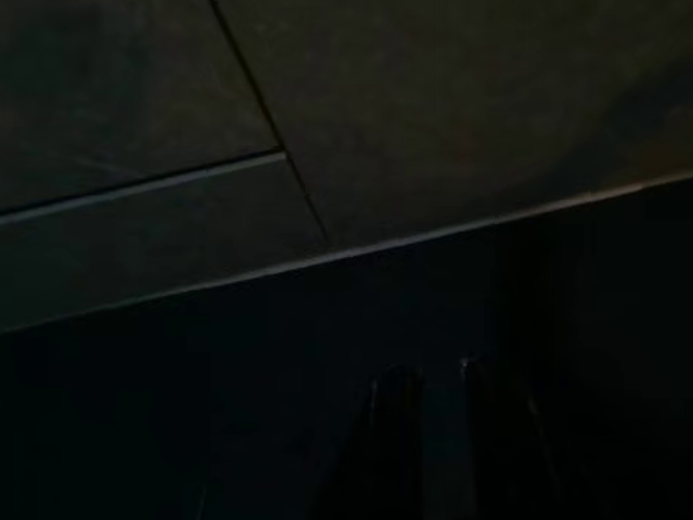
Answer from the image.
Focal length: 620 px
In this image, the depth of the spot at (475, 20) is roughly 30 cm.
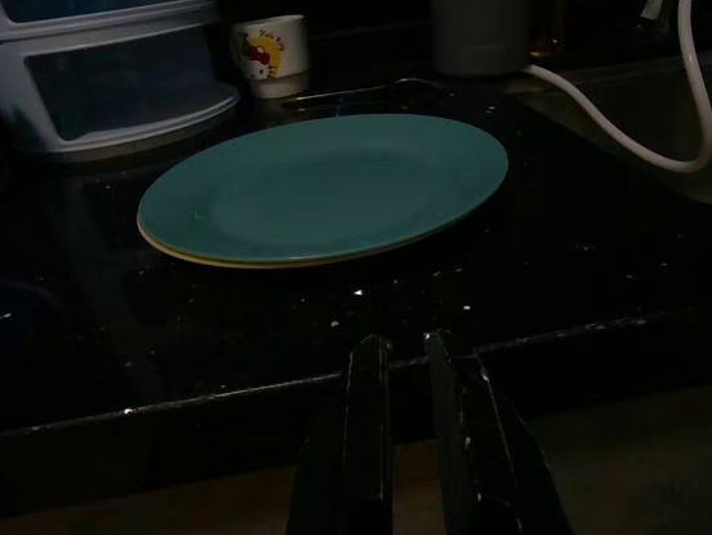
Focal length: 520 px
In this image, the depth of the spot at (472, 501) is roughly 7 cm.
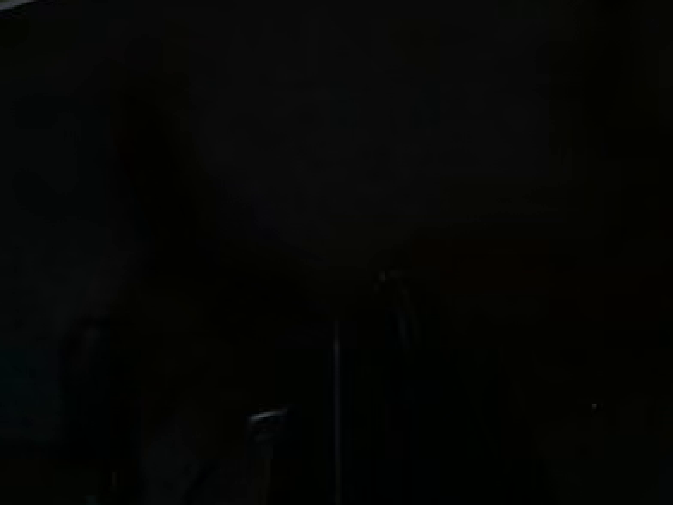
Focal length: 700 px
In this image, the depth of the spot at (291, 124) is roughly 66 cm.
